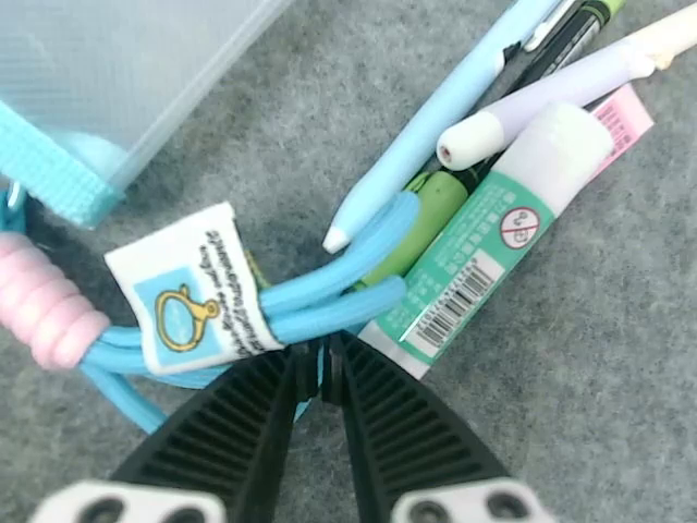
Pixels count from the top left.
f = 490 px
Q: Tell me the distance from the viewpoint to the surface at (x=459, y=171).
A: 5.1 in
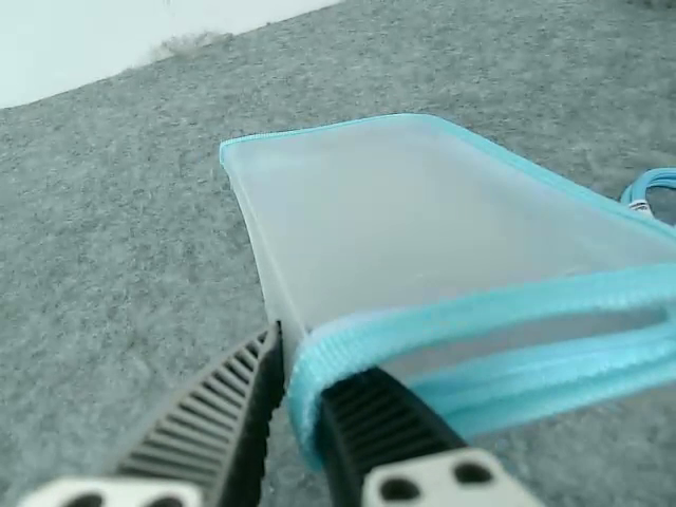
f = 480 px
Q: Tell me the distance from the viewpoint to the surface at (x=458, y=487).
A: 2.9 in
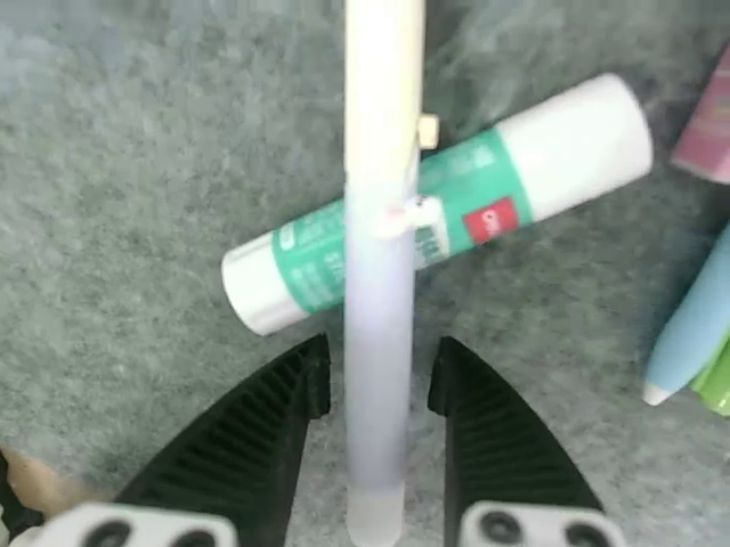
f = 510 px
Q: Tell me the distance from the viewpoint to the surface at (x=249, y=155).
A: 4.3 in
